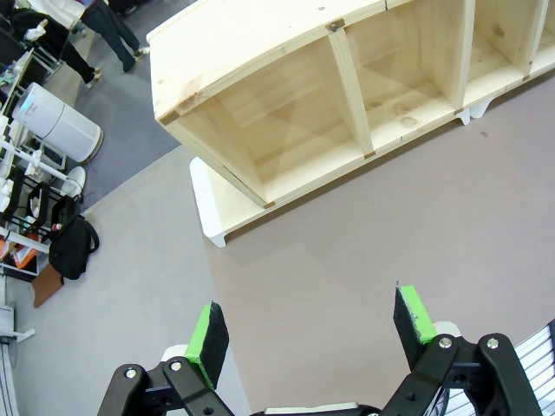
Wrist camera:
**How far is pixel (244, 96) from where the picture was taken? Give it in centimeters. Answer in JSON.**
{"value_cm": 53.9}

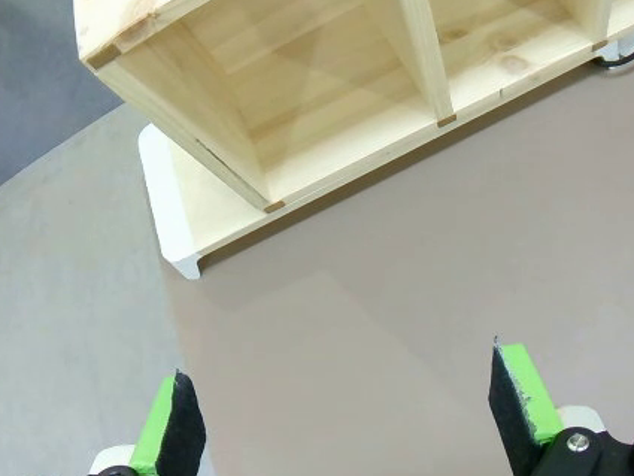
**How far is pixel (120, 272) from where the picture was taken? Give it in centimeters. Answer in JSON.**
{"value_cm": 169.0}

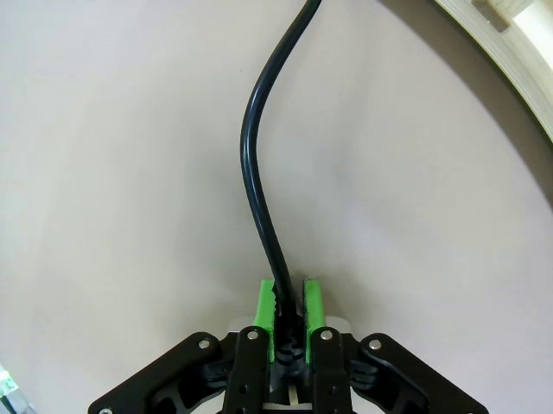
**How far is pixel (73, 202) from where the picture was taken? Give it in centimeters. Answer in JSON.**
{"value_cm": 15.9}

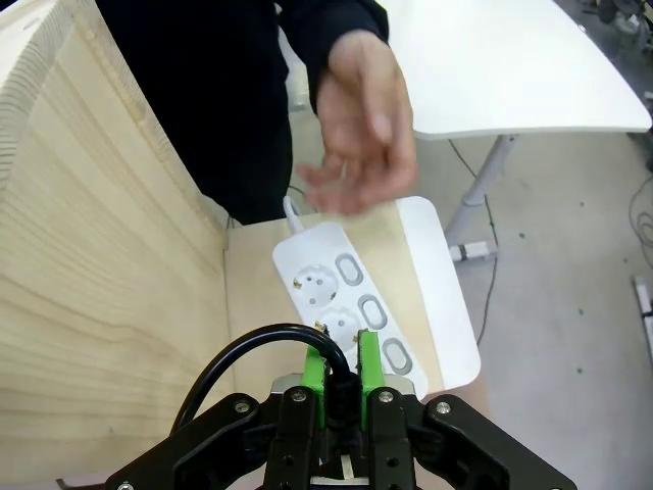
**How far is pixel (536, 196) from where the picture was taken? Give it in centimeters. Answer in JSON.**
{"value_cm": 149.2}

